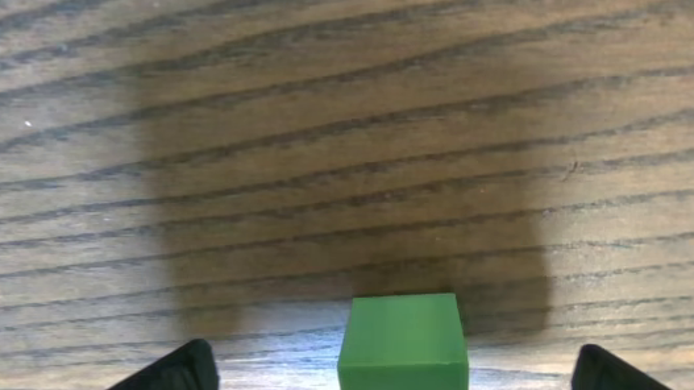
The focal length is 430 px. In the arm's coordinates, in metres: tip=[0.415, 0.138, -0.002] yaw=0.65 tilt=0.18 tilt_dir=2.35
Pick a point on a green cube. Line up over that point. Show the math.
Green cube: at (403, 374)
Going straight down, the gripper lands at: (393, 366)
Offset right in the picture ≈ 0.003 m
Offset up in the picture ≈ 0.007 m
Picture right, in the arm's axes = (cos(yaw), sin(yaw)) = (cos(0.65), sin(0.65)) = (0.796, 0.605)
Picture up, in the arm's axes = (-sin(yaw), cos(yaw)) = (-0.605, 0.796)
Move = offset right × picture right + offset up × picture up = 0.003 × (0.796, 0.605) + 0.007 × (-0.605, 0.796) = (-0.002, 0.007) m
New position = tip + move = (0.415, 0.138) + (-0.002, 0.007) = (0.413, 0.145) m
Length of the move = √((-0.002)² + 0.007²) = 0.007 m
Lined up to begin with (within 0.02 m)? 0.007 < 0.02, so yes
